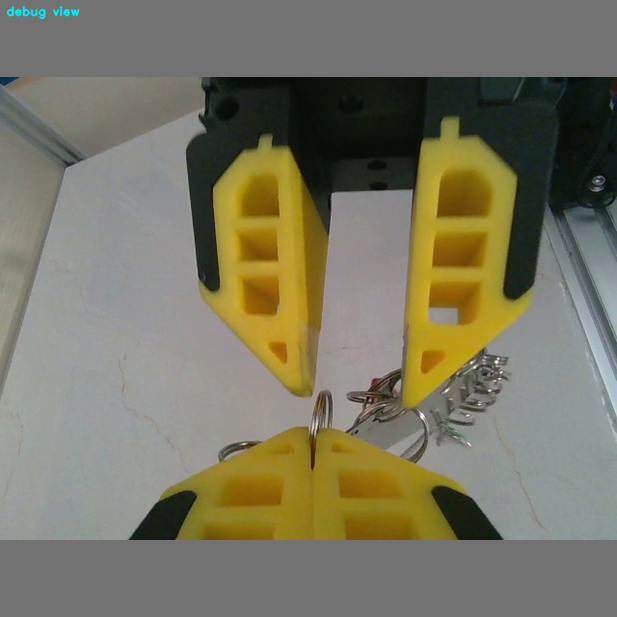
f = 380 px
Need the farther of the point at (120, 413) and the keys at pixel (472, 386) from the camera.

The point at (120, 413).

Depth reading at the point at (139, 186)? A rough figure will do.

59 centimeters.

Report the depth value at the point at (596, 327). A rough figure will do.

29 centimeters.

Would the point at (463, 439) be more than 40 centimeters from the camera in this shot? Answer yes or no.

No.

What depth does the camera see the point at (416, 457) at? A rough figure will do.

30 centimeters.

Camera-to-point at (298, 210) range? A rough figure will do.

9 centimeters.

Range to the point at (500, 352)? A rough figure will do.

31 centimeters.

